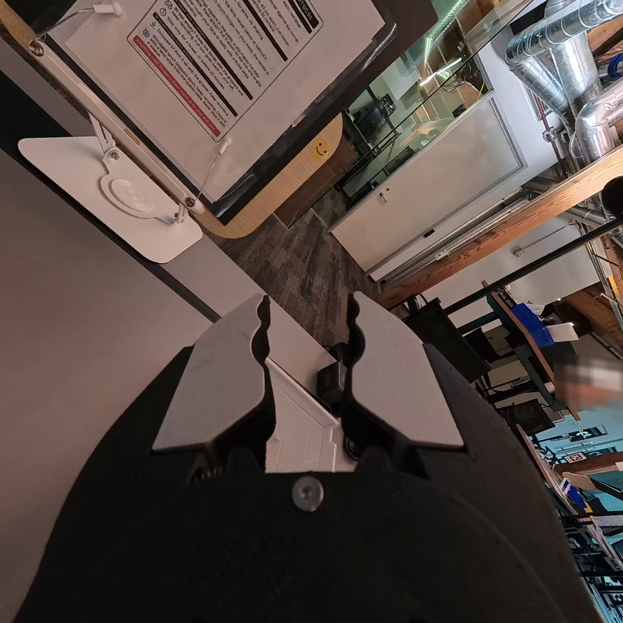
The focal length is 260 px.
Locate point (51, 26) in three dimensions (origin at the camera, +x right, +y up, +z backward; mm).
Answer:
(-268, 294, -269)

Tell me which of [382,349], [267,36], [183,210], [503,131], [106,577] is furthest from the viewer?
[503,131]

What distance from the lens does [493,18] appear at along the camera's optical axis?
2289 mm

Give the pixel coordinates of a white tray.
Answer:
(303,421)

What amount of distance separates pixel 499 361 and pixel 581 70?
3.794 metres

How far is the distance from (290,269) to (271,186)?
2.044 m

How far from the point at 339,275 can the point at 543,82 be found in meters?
2.611

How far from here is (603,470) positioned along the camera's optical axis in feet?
14.144

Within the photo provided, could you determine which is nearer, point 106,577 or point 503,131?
point 106,577

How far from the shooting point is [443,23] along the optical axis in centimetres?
375.2

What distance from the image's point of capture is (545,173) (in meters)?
3.472

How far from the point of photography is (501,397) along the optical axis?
105.67 inches

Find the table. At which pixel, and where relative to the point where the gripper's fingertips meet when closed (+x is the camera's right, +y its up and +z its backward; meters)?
(84, 337), offset (-0.253, -0.036, -0.148)

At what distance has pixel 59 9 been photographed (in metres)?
0.267

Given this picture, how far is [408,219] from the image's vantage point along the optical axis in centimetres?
383.5

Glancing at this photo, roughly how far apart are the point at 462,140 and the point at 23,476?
428.8 centimetres

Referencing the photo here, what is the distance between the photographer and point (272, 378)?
0.366m

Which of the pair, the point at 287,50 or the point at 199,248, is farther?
the point at 199,248

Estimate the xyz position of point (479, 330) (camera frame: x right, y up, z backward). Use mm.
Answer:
(1592, -177, -2474)

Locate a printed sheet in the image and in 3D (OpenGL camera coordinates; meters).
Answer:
[215, 67], at (-0.110, 0.281, -0.301)
